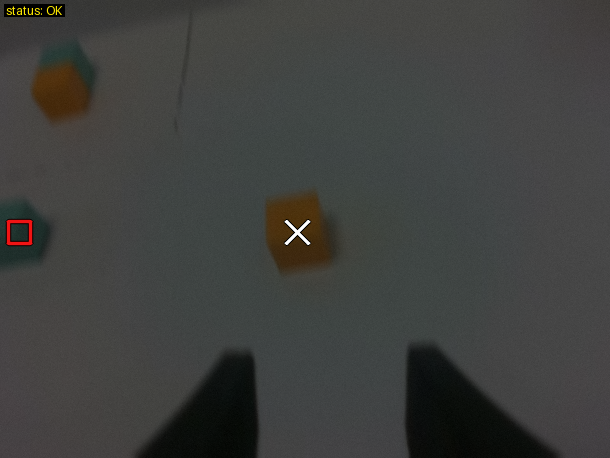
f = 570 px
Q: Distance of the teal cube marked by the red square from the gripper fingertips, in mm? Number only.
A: 440
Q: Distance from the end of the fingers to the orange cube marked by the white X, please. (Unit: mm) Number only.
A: 291
